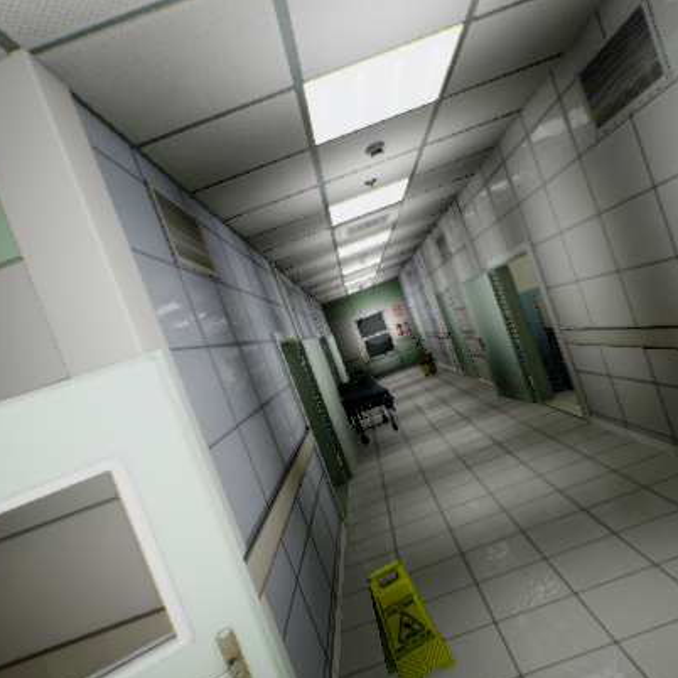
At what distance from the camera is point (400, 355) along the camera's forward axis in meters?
20.0

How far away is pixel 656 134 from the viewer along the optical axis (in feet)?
10.9

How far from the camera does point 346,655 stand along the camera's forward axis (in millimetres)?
3322

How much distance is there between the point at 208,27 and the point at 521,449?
5.18 metres

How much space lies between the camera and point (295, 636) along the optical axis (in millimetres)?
2702

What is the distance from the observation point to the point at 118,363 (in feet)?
6.22

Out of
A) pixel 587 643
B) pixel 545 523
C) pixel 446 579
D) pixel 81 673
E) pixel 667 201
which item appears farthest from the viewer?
pixel 545 523

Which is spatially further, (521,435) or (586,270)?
(521,435)

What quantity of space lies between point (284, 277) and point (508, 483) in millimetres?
5625

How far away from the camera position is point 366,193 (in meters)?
6.02

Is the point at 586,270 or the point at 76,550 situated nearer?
the point at 76,550

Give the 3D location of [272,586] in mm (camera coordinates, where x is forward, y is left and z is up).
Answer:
(2642, 326, -1233)

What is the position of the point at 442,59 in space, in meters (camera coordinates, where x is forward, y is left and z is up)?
(3.42, -0.65, 1.73)

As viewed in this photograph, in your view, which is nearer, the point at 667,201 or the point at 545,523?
the point at 667,201

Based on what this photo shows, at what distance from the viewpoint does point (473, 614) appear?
3240mm

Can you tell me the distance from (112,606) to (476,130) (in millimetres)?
4829

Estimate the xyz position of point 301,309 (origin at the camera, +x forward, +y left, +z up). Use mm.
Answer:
(10507, 708, 546)

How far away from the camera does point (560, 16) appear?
11.1 ft

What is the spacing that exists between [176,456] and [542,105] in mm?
4353

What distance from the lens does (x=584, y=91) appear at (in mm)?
3955

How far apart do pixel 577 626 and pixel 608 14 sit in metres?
3.66

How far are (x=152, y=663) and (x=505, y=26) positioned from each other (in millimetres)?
3661

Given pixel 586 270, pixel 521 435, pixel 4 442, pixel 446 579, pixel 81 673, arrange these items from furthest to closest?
pixel 521 435 → pixel 586 270 → pixel 446 579 → pixel 81 673 → pixel 4 442
